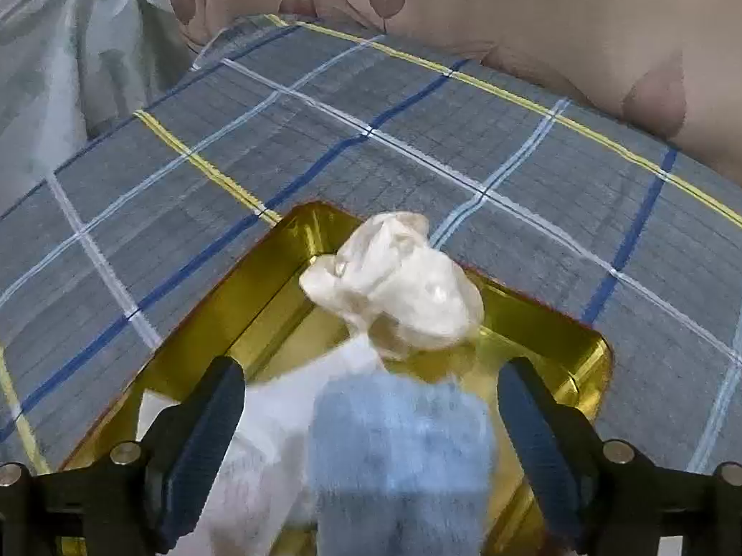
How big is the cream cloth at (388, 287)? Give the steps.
Physical size ≈ 6.0 cm
Opposite edges: (350, 236), (435, 350)
Apparent size = √((435 - 350)² + (350 - 236)²) = 142 px
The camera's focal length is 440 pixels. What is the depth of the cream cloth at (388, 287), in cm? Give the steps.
Distance = focal length · physical size / apparent size = 440 · 6.0 / 142 = 18.6 cm
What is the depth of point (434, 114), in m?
0.348
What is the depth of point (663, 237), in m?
0.261
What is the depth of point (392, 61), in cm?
40.3
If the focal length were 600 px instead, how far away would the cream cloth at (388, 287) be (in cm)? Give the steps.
Distance = focal length · physical size / apparent size = 600 · 6.0 / 142 = 25.4 cm
